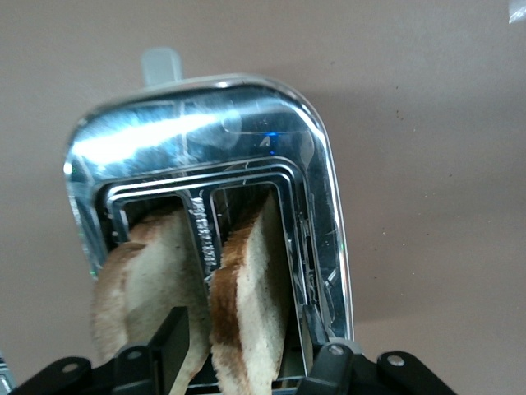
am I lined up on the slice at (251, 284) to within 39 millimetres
Yes.

